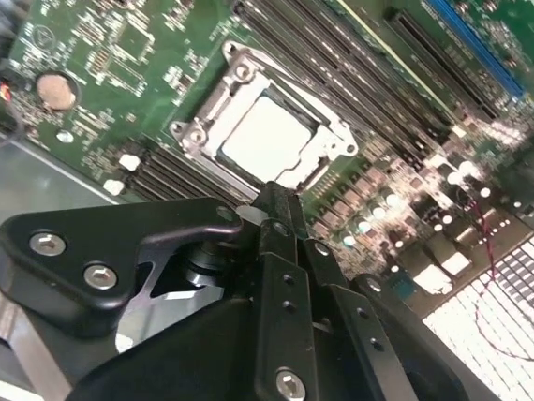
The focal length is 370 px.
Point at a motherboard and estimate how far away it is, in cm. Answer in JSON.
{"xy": [383, 108], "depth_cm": 22.4}
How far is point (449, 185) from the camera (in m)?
0.26
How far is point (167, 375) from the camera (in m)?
0.06
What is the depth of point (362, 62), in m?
0.21
